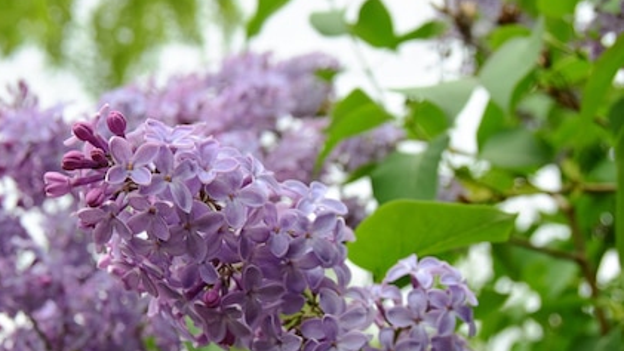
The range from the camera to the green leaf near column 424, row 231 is 0.652 metres.
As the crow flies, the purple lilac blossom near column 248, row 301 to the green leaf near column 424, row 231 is 0.112 metres.
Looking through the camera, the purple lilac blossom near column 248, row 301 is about 0.567 metres away.
